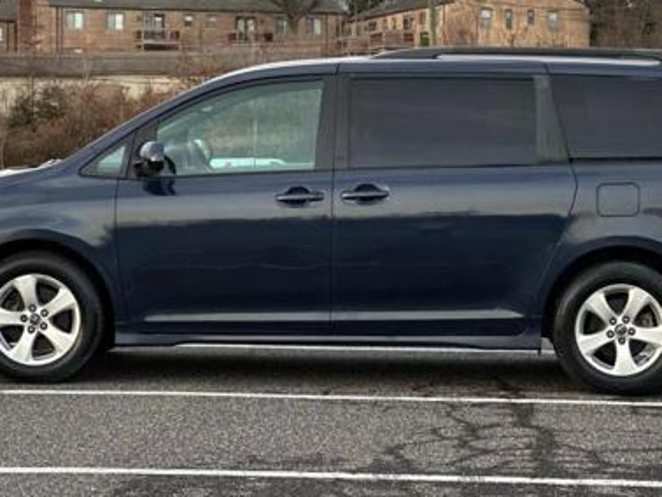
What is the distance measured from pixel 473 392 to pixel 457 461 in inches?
64.5

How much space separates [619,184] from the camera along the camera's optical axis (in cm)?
703

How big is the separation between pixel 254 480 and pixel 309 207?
83.6 inches

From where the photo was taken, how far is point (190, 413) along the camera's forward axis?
21.9 ft

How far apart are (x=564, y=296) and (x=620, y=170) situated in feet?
2.55

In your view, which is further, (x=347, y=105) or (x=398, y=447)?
(x=347, y=105)

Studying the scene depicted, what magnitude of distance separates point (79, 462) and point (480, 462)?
1773 millimetres

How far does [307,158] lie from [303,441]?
72.1 inches

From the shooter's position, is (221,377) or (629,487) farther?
(221,377)

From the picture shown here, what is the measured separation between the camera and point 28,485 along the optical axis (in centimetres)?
527

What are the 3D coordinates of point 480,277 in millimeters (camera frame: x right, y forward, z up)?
(836, 7042, -161)

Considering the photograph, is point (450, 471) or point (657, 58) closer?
point (450, 471)

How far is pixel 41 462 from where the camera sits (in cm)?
564

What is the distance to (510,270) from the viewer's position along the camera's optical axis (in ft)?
23.1

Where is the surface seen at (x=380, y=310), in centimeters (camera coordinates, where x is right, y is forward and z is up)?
(28, 712, -35)

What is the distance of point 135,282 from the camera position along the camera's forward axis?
7.19 m

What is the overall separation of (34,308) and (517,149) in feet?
9.53

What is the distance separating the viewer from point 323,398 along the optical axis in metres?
7.13

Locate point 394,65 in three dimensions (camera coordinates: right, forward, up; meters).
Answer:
(0.37, 7.28, 1.06)

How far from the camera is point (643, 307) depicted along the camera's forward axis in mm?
7031

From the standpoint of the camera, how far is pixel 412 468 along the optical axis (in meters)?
5.58
